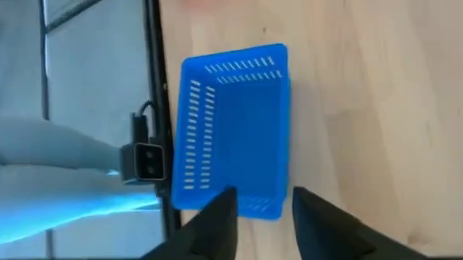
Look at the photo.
Is the fingertip distance to the blue basket at <233, 127> shorter than 8 centimetres? Answer: no
